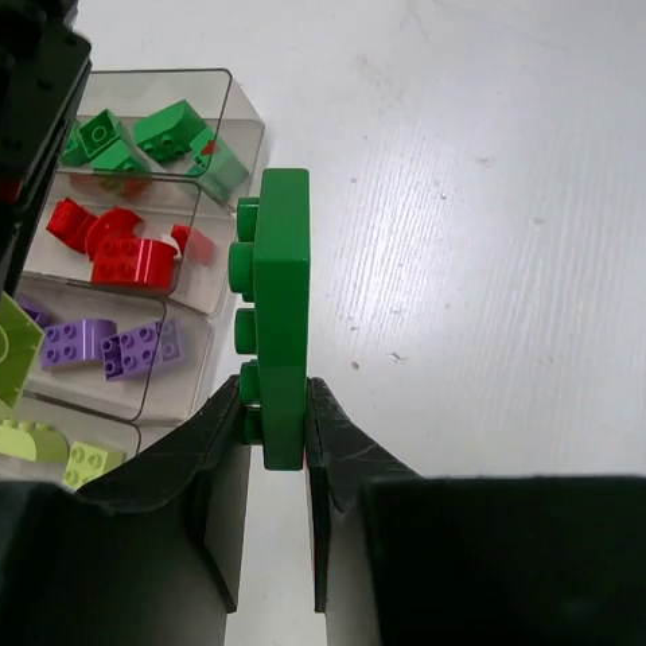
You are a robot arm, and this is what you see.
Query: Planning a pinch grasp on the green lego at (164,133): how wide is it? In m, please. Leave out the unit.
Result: 0.036
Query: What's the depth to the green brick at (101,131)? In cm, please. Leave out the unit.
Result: 42.3
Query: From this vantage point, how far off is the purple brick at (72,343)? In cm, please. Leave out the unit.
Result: 39.1
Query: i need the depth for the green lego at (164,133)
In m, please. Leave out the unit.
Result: 0.390
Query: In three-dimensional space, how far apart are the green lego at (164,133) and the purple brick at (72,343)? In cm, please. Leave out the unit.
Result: 17.1
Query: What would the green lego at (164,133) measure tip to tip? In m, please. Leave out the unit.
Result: 0.051
